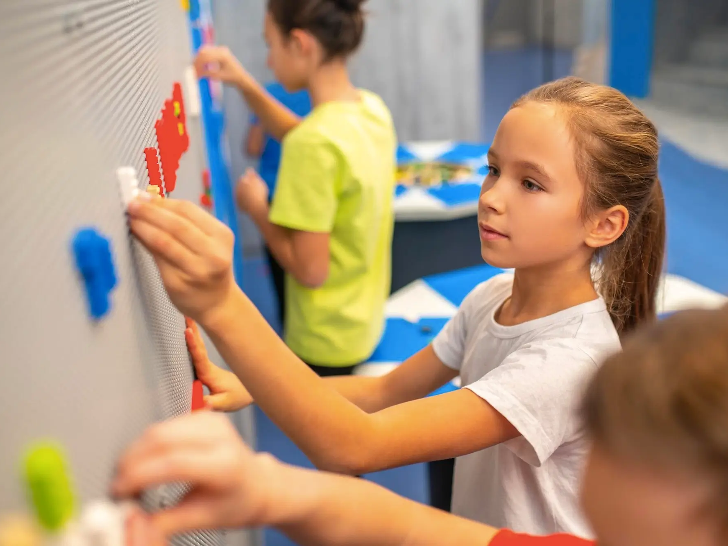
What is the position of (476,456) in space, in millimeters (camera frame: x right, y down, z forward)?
(140, 228, 861)

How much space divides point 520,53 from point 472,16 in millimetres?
3984

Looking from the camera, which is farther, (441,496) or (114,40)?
(441,496)

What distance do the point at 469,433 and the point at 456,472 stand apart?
276mm

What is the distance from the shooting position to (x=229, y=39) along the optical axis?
2.93 metres

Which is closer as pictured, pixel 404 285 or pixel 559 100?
pixel 559 100

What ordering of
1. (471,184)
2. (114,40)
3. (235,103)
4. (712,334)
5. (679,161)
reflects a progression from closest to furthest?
1. (712,334)
2. (114,40)
3. (471,184)
4. (235,103)
5. (679,161)

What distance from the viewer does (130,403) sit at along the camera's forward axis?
476 millimetres

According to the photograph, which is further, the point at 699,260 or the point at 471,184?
the point at 699,260

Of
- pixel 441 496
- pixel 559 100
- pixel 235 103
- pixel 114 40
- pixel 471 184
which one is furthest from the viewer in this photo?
pixel 235 103

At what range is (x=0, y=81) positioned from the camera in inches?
12.3

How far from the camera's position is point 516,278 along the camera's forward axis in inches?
33.0

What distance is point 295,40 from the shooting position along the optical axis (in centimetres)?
131

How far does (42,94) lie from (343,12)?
42.1 inches

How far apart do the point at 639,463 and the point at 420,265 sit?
5.58 feet

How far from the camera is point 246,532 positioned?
107 cm

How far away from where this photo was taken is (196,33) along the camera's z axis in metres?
1.63

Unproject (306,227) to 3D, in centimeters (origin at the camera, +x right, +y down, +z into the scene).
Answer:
(-10, -8, 121)

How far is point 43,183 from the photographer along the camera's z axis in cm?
35

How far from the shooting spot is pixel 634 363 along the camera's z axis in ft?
1.25

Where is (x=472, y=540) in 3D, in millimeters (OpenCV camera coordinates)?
(87, 213, 551)

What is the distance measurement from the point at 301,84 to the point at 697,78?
430cm

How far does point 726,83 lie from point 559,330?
4.64 metres
